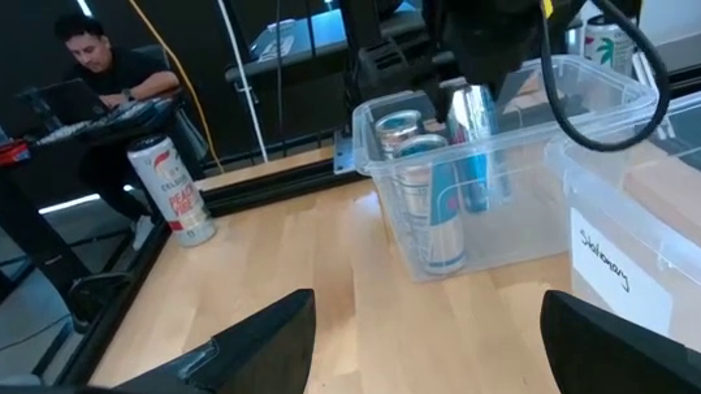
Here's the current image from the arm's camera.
With two side-by-side cameras at this spot, which would have the smaller pixel offset between views: the red-white can at (x=159, y=167) or the blue-and-silver soda can at (x=428, y=186)? the red-white can
To reach the blue-and-silver soda can at (x=428, y=186) starting at the red-white can at (x=159, y=167), which would be the wrong way to move in the image, left or right? left
After spinning the image a full circle, would the red-white can at (x=159, y=167) lie left or right of centre? left
Would the blue-and-silver soda can at (x=428, y=186) lead if the red-white can at (x=159, y=167) and the blue-and-silver soda can at (x=428, y=186) got reeled in toward the camera together? yes
